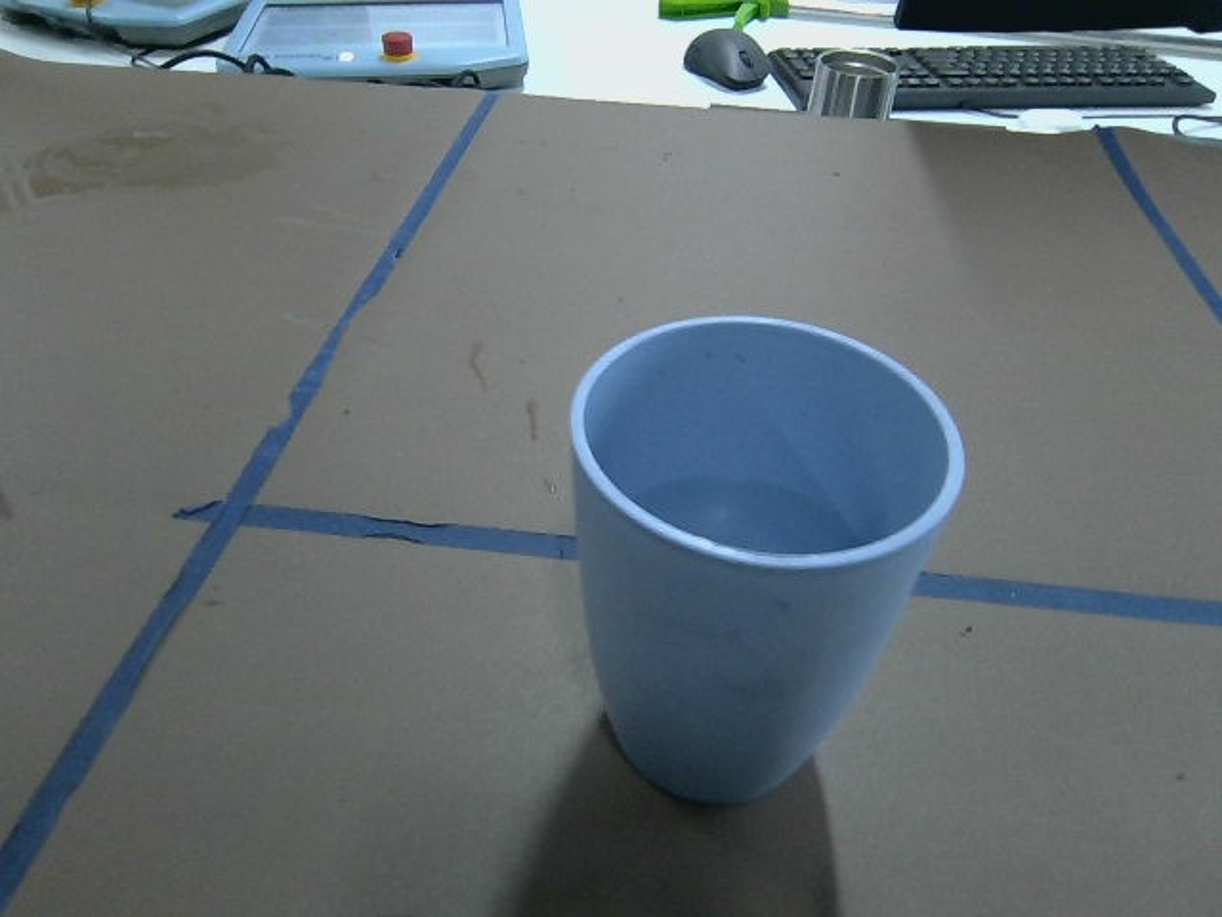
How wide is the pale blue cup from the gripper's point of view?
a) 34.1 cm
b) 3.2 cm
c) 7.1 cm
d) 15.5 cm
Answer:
c
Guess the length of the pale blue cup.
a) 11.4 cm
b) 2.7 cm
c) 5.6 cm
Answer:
a
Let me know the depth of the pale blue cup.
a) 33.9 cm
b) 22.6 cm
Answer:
b
